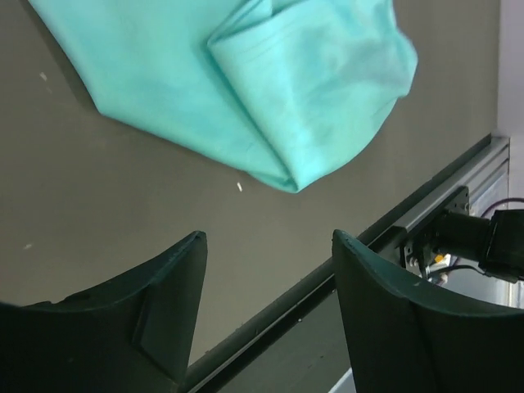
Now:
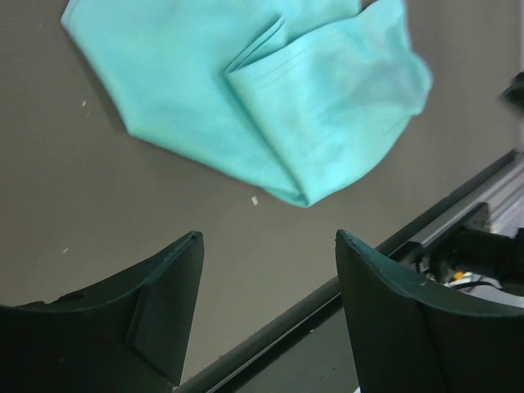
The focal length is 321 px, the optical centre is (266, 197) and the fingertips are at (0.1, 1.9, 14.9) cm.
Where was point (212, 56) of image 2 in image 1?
[192, 25]
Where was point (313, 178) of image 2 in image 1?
[301, 161]
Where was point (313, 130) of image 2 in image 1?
[302, 111]
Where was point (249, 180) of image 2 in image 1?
[234, 164]
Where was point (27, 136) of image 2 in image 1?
out of view
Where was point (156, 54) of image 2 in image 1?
[129, 24]
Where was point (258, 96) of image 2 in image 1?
[244, 72]
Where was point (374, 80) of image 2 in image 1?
[362, 59]
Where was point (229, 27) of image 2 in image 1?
out of view
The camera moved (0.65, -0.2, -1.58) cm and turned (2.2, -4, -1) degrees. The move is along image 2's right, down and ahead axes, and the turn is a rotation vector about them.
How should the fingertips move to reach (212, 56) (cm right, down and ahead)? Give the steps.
Match in image 1: (192, 25)
Lens distortion: small, but the point shifts too little to triangulate reliably
Estimated depth ≈ 21.7 cm
Right of the camera = (x - centre x) × depth / focal length = (212 - 266) × 21.7 / 321 = -3.7 cm
Down from the camera = (y - centre y) × depth / focal length = (56 - 197) × 21.7 / 321 = -9.5 cm
From the fingertips = (right, down, depth) - fingertips = (-3.7, -9.5, 21.7) - (0.1, 1.9, 14.9) = (-3.8, -11.4, 6.8) cm
Between the fingers? no
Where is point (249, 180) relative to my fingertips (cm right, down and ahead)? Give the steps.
Match in image 1: (234, 164)
Lens distortion: small
With the camera's turn undone = (234, 164) rotated by (-2.2, 4, 1) degrees = (257, 176)
Parallax in x = 257 - 249 = 8 px, too small to triangulate
Estimated depth ≈ 24.6 cm
Right of the camera = (x - centre x) × depth / focal length = (249 - 266) × 24.6 / 321 = -1.3 cm
Down from the camera = (y - centre y) × depth / focal length = (180 - 197) × 24.6 / 321 = -1.3 cm
From the fingertips = (right, down, depth) - fingertips = (-1.3, -1.3, 24.6) - (0.1, 1.9, 14.9) = (-1.4, -3.2, 9.7) cm
Between the fingers? no
